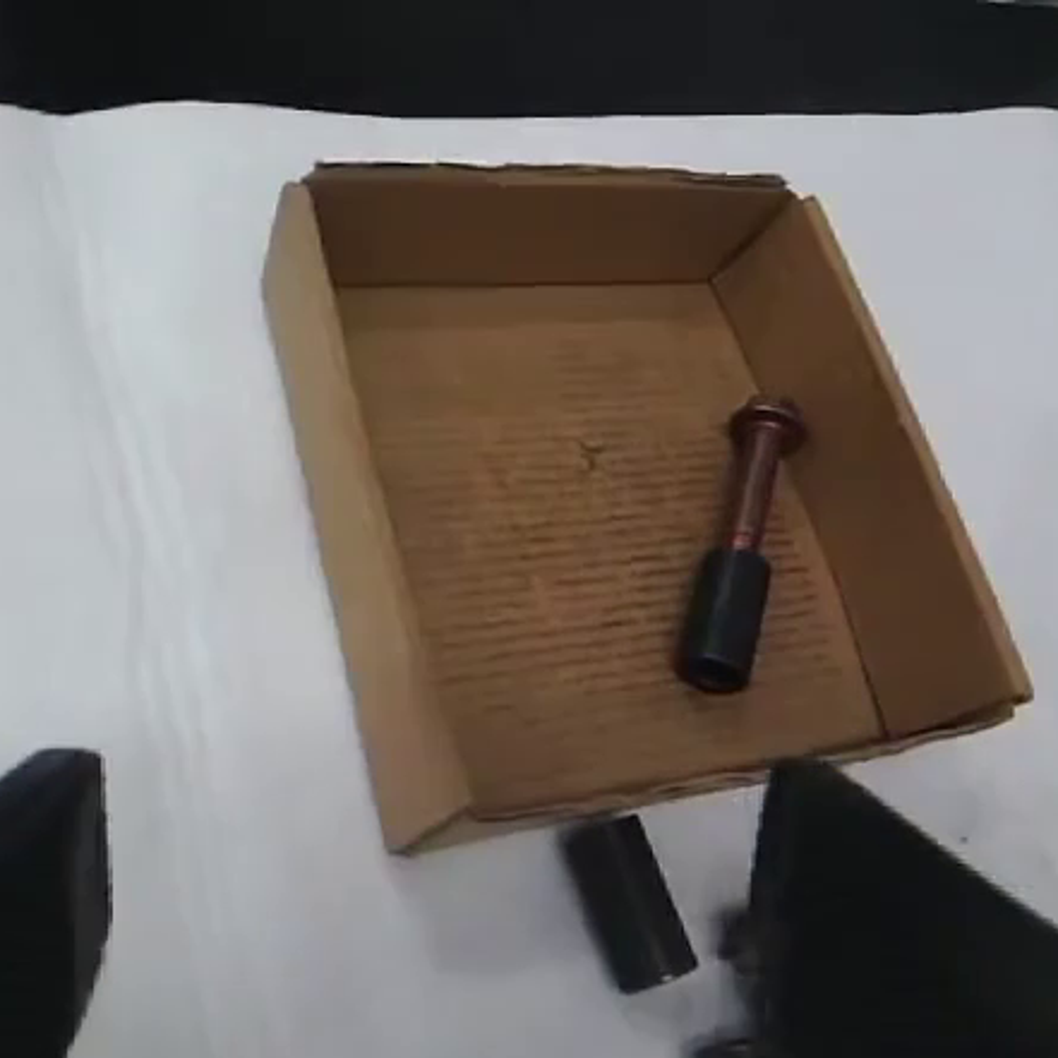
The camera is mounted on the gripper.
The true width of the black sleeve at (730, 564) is 1.8 centimeters.
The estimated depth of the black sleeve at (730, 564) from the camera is 29.9 centimeters.
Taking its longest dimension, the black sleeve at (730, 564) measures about 3.7 centimeters.
